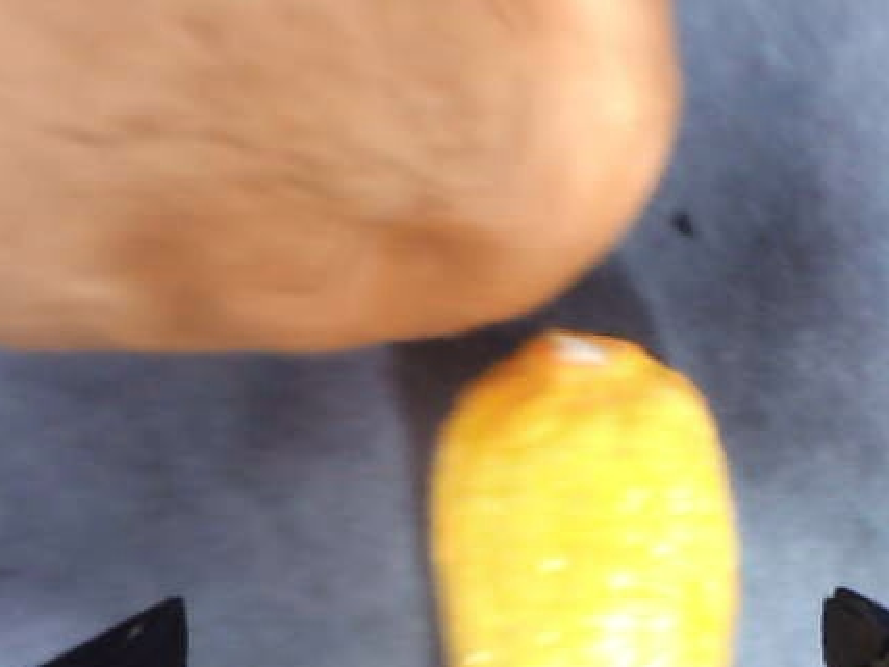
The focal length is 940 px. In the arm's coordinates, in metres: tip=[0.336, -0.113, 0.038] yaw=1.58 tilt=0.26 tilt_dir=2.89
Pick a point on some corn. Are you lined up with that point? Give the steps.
Corn: pixel (588, 643)
Going straight down, the gripper lands at: (508, 624)
Error right in the picture ≈ 0.010 m
Error up in the picture ≈ 0.001 m
Picture right, in the arm's axes = (cos(yaw), sin(yaw)) = (cos(1.58), sin(1.58)) = (-0.009, 1.000)
Picture up, in the arm's axes = (-sin(yaw), cos(yaw)) = (-1.000, -0.009)
Move = error right × picture right + error up × picture up = 0.010 × (-0.009, 1.000) + 0.001 × (-1.000, -0.009) = (-0.001, 0.010) m
Target = tip + move = (0.336, -0.113) + (-0.001, 0.010) = (0.335, -0.103) m
Distance to move = √((-0.001)² + 0.010²) = 0.010 m
Lined up (within 0.02 m)? 0.010 < 0.02, so yes
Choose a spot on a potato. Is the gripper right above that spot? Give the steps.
Potato: pixel (246, 130)
Going straight down, the gripper lands at: (508, 624)
Error right in the picture ≈ -0.026 m
Error up in the picture ≈ 0.060 m
Picture right, in the arm's axes = (cos(yaw), sin(yaw)) = (cos(1.58), sin(1.58)) = (-0.009, 1.000)
Picture up, in the arm's axes = (-sin(yaw), cos(yaw)) = (-1.000, -0.009)
Move = error right × picture right + error up × picture up = -0.026 × (-0.009, 1.000) + 0.060 × (-1.000, -0.009) = (-0.060, -0.027) m
Target = tip + move = (0.336, -0.113) + (-0.060, -0.027) = (0.276, -0.140) m
Distance to move = √((-0.060)² + (-0.027)²) = 0.066 m
Lined up (within 0.02 m)? 0.066 ≥ 0.02, so no
